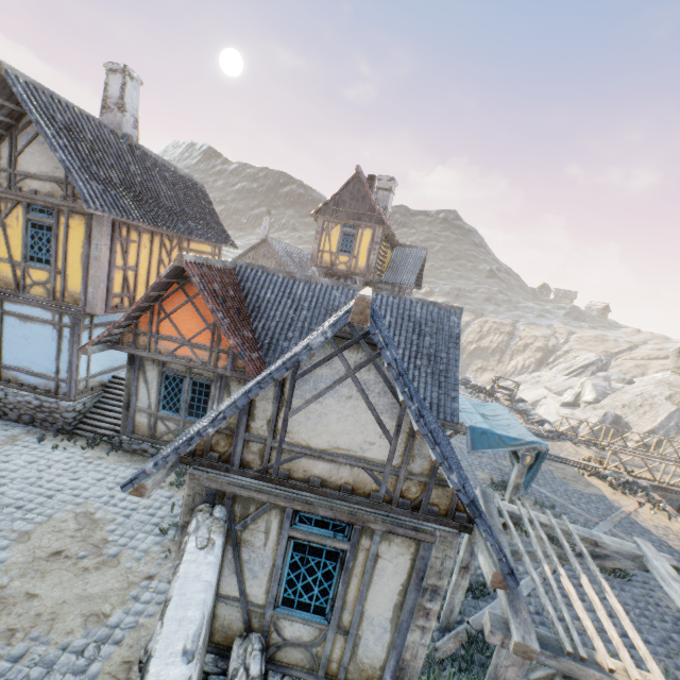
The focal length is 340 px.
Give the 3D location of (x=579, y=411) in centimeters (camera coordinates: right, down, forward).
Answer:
(2909, 871, 4128)

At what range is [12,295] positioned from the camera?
1062 centimetres

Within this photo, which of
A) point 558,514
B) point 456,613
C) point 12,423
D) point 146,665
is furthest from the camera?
point 558,514

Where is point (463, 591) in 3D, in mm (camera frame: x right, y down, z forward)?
(2496, 5067, 6855)

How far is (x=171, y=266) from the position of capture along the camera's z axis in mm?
8391

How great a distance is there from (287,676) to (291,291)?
906 centimetres

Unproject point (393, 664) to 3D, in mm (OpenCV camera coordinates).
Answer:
(815, 4930, 5164)

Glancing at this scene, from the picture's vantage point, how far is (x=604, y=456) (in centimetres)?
1784

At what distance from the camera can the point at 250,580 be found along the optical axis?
17.1 ft

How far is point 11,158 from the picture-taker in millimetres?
9867

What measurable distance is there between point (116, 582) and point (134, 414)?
505cm

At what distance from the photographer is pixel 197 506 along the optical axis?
5074mm

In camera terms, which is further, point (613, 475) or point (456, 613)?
point (613, 475)

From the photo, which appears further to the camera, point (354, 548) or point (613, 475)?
point (613, 475)

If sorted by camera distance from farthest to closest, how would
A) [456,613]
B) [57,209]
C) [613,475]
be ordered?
[613,475] → [57,209] → [456,613]

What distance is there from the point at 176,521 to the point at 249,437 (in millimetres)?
5287

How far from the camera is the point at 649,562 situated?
5.79 meters

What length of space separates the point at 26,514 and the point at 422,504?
8886 millimetres

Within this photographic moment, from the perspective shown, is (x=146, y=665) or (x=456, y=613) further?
(x=456, y=613)

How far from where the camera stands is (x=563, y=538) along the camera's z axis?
5812 mm

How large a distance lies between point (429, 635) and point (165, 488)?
7.57 m

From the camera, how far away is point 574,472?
16062mm

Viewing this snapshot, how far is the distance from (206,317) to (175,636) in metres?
7.29
